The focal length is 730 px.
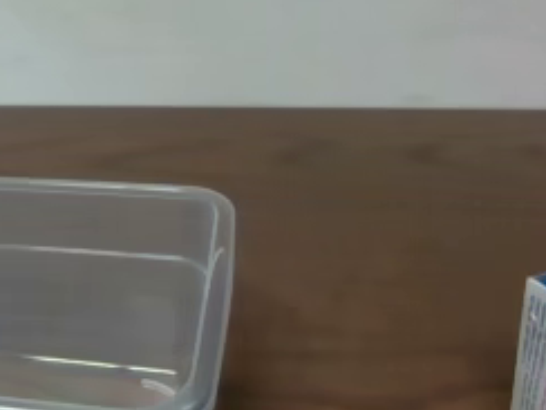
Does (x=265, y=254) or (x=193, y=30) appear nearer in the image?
(x=265, y=254)

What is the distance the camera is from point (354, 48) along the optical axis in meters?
0.57

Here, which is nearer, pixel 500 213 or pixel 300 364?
pixel 300 364

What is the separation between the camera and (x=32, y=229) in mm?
305

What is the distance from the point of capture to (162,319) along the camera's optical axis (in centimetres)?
32.5

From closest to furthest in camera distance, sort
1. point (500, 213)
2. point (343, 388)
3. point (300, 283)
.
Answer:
point (343, 388) < point (300, 283) < point (500, 213)

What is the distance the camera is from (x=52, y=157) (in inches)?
20.76

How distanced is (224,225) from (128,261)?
0.169 ft

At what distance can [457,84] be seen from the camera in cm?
59.6

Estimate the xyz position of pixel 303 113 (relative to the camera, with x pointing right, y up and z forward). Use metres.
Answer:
(0.021, 0.074, 0.606)

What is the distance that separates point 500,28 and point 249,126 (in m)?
0.19

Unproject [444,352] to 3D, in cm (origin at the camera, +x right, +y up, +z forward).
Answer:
(7.7, -7.0, 37.1)

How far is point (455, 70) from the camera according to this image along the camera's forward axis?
23.18 inches

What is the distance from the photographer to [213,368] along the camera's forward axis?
0.22 metres

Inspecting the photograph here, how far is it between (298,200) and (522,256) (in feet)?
0.43

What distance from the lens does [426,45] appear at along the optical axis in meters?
0.58

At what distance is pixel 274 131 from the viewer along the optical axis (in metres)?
0.58

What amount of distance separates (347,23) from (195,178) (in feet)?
0.55

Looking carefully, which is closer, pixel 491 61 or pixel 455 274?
pixel 455 274

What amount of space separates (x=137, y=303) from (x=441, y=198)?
24.5 centimetres

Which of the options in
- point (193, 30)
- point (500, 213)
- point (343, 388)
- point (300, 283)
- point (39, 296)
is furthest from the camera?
point (193, 30)

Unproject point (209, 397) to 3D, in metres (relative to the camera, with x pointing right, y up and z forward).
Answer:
(-0.018, -0.055, 0.208)

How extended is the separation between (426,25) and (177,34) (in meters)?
0.18
